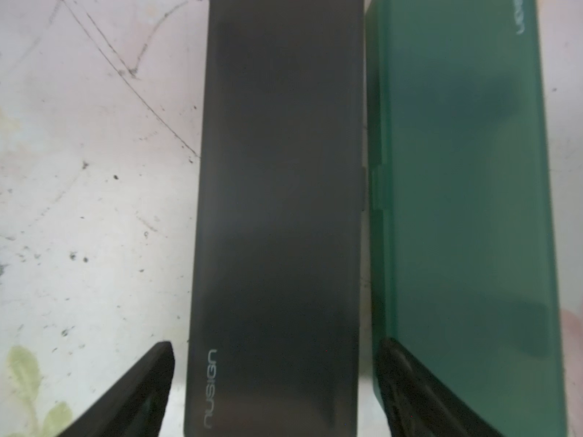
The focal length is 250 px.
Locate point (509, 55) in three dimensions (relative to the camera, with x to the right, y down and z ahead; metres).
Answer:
(0.095, -0.066, 0.114)

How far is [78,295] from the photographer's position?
0.372 ft

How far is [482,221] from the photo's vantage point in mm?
109

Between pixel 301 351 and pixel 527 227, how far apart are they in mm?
106

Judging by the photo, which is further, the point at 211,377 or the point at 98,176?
the point at 98,176

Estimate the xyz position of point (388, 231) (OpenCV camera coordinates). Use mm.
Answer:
(40, 5, 107)

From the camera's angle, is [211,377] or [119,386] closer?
[119,386]

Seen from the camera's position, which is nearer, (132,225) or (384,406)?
(384,406)

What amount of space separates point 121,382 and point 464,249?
0.433 ft

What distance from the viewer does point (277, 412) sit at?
0.10 meters

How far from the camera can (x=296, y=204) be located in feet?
0.34

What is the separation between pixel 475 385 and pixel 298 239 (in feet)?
0.29

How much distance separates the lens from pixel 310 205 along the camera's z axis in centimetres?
10.3

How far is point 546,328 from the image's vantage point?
0.11 m

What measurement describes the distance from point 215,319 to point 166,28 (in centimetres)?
14.0

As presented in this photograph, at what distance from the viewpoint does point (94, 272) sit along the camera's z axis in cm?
11.5

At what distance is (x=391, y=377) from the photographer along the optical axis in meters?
0.08

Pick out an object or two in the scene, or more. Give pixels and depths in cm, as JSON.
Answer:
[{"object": "counter", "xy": [59, 212], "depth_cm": 11.4}, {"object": "black pencil case", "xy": [282, 189], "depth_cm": 10.2}, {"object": "dark green pencil case", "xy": [456, 189], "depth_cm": 10.8}]
